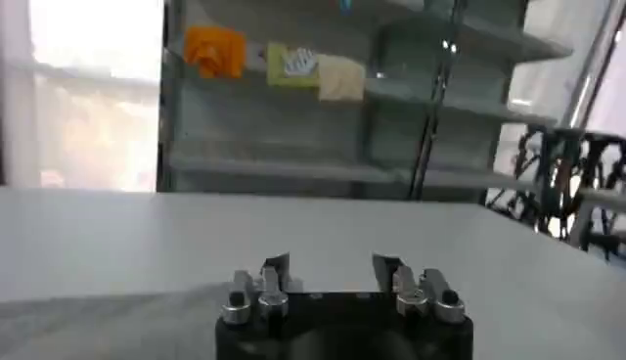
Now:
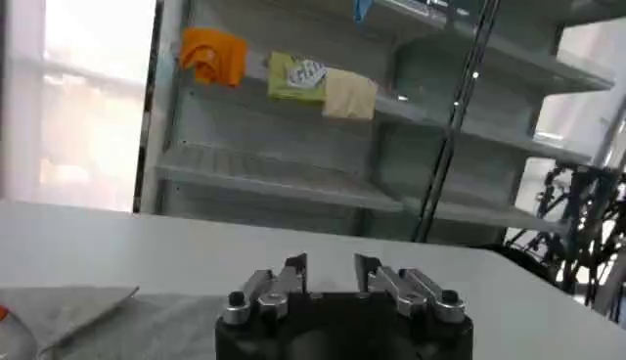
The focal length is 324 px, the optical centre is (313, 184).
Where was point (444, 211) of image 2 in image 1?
[432, 179]
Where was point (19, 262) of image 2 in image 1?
[129, 232]
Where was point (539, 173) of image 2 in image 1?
[513, 138]
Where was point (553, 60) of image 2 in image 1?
[520, 32]
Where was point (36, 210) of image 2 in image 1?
[113, 197]
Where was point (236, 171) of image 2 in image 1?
[242, 157]
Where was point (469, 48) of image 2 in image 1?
[446, 28]
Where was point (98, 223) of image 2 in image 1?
[164, 203]
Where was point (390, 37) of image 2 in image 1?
[371, 20]
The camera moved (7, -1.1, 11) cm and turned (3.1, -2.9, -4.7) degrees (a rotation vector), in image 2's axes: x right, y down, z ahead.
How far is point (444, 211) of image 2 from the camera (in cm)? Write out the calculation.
Match in image 1: (432, 179)
Lens distortion: small
Corrected for the turn = (432, 179) rotated by (-3.1, 2.9, 4.7) degrees = (450, 207)
Disparity in x = 450 − 444 = 6 px, too small to triangulate
Estimated depth ≈ 134.4 cm
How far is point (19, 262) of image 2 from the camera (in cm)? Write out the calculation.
Match in image 1: (129, 232)
Lens distortion: small
Corrected for the turn = (129, 232) rotated by (-3.1, 2.9, 4.7) degrees = (145, 234)
Disparity in x = 145 − 19 = 126 px
Pixels from centre = 145 − 313 = -168 px
Depth = (focal length × move right − pixels from centre × move ahead) ÷ disparity = (324 × 7 − (-168) × 11) ÷ 126 = (2268 − (-1848)) ÷ 126 = 4116 ÷ 126 = 32.7 cm
